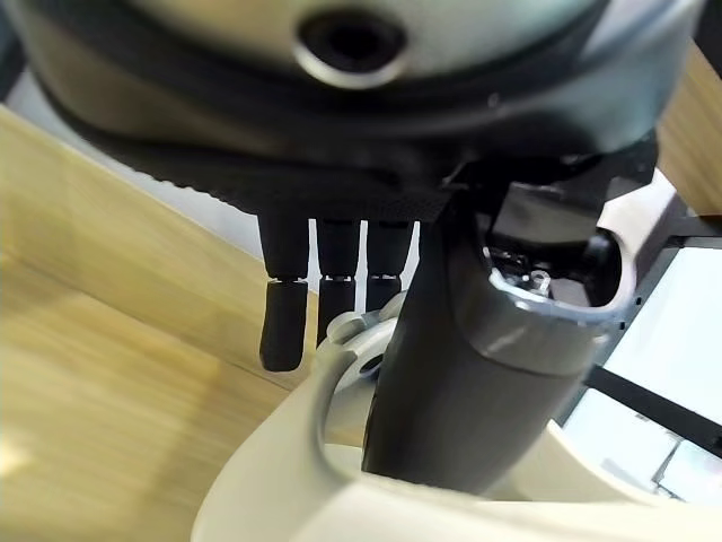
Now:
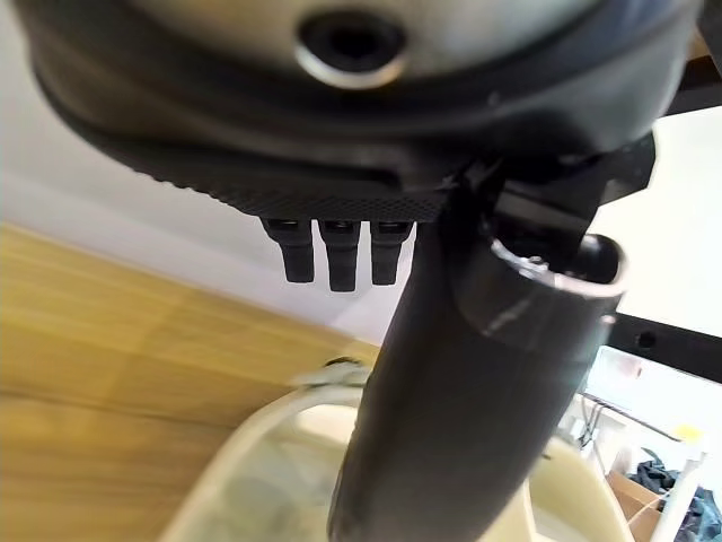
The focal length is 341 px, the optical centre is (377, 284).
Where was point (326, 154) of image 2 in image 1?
on the gripper
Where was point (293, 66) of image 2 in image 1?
on the gripper
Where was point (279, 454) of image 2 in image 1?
hidden
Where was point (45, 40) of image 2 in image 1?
on the gripper
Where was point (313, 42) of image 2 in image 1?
on the gripper
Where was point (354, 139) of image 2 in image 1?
on the gripper
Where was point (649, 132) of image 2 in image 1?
on the gripper
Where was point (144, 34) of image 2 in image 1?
on the gripper
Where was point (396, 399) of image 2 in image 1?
on the gripper
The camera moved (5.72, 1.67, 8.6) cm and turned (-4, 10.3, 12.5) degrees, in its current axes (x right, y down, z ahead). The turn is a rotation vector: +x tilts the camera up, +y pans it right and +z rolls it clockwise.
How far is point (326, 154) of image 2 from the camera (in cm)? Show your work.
Same point in image 1: it moves with the camera, so can't triangulate
Estimated depth ≈ 5.4 cm
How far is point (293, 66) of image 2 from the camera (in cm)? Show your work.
Same point in image 1: it moves with the camera, so can't triangulate
Estimated depth ≈ 4.4 cm
